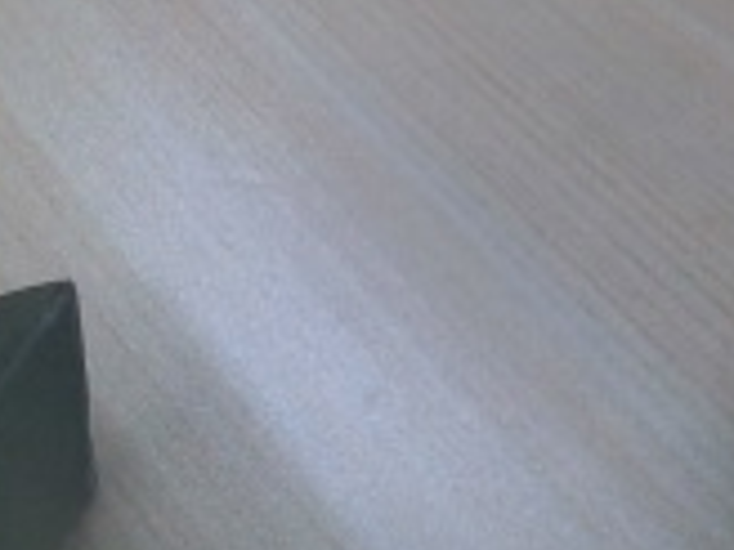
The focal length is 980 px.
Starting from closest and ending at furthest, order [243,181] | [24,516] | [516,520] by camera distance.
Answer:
1. [24,516]
2. [516,520]
3. [243,181]

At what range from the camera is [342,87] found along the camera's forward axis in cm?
12.7

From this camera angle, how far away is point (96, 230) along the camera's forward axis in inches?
4.61

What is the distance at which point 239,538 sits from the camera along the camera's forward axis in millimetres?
99

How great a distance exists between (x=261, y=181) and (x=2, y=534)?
58mm

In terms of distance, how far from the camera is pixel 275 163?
0.398ft

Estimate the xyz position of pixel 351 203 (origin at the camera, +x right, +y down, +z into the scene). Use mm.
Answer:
(-2, -9, 118)

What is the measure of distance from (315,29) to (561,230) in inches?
1.75

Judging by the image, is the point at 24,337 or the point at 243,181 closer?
the point at 24,337

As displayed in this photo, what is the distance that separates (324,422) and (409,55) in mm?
52

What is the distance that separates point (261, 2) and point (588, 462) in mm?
76

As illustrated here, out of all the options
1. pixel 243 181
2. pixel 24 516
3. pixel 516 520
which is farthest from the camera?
pixel 243 181

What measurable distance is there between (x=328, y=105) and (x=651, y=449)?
0.191 ft

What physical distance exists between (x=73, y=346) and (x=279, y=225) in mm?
35

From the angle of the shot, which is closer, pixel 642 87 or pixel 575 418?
pixel 575 418

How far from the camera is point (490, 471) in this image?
0.331 ft

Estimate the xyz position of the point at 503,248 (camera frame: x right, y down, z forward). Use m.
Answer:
(0.016, -0.003, 0.114)

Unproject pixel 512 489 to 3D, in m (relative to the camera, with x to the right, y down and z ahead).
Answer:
(0.015, 0.022, 0.100)

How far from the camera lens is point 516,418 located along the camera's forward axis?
10.4 centimetres

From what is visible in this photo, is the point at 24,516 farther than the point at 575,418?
No

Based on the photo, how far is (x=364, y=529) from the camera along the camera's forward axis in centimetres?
9.8

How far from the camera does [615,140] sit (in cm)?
12.2

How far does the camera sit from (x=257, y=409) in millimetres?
105
